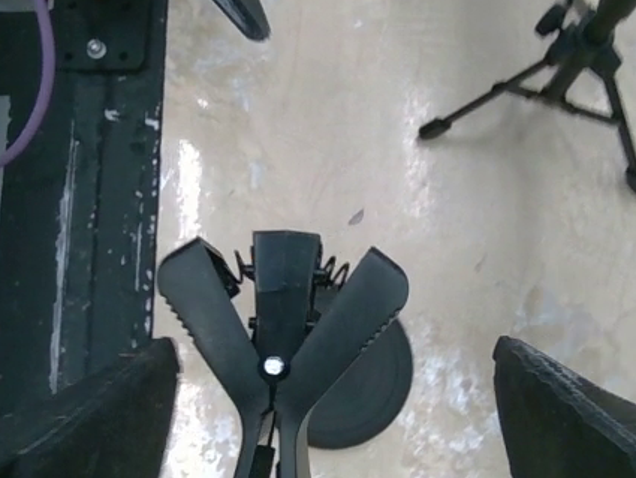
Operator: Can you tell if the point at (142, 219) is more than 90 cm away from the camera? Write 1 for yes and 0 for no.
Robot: 0
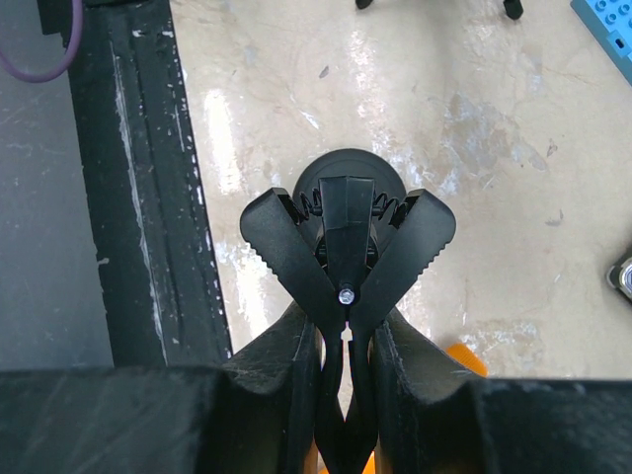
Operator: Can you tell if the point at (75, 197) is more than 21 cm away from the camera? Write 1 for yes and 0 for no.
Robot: 1
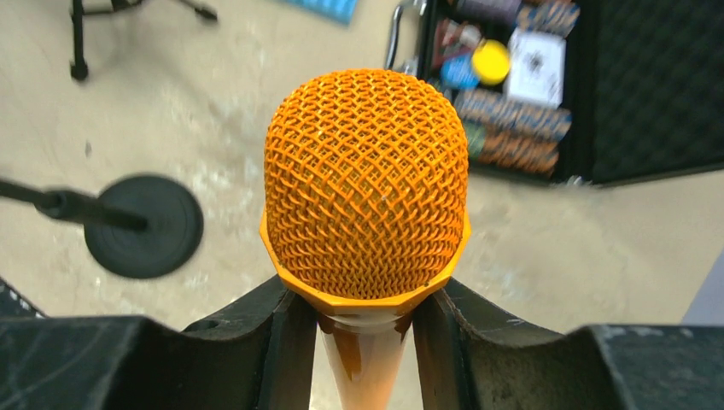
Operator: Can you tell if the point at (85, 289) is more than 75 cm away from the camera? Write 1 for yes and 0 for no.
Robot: 0
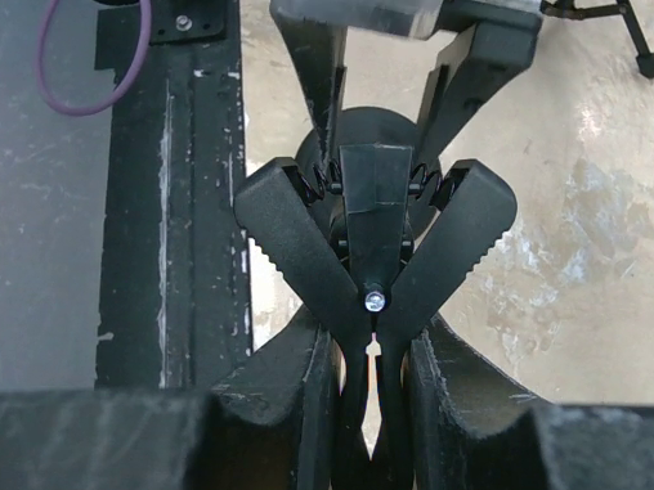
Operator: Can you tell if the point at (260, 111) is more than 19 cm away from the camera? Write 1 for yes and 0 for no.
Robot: 1
